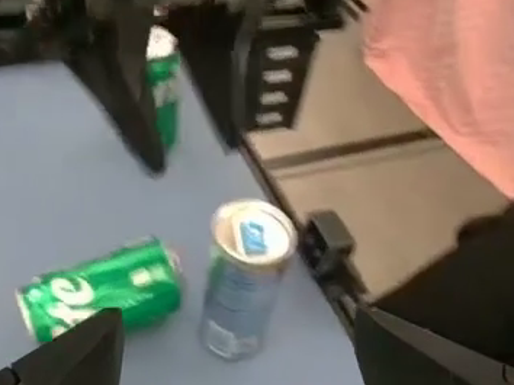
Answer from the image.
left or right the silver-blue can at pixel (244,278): right
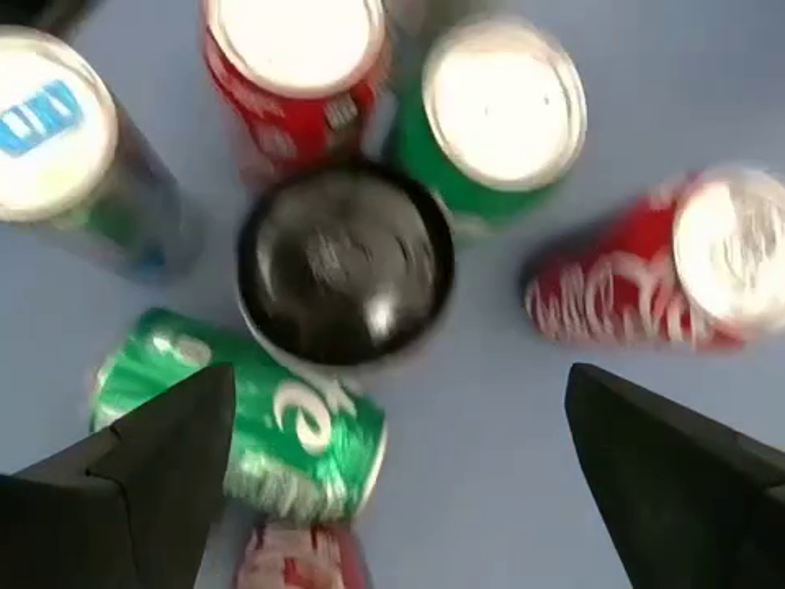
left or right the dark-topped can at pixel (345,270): left
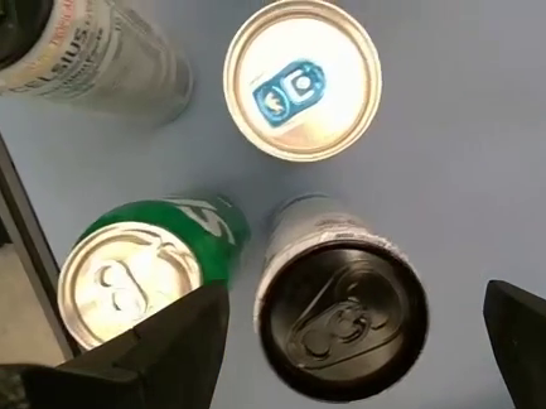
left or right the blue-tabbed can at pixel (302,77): left
